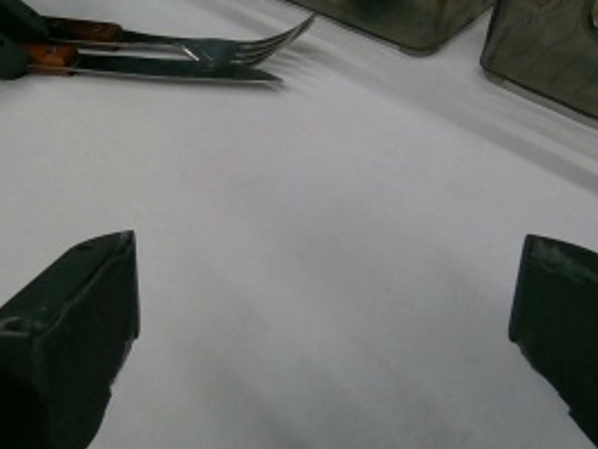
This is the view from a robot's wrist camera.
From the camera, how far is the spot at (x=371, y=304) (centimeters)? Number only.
14.4

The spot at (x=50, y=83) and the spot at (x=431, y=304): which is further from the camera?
spot at (x=50, y=83)

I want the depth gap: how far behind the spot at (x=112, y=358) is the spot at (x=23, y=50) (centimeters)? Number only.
14.5

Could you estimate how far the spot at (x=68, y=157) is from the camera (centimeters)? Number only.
19.4

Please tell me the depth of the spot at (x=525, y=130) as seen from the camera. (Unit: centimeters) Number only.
18.6

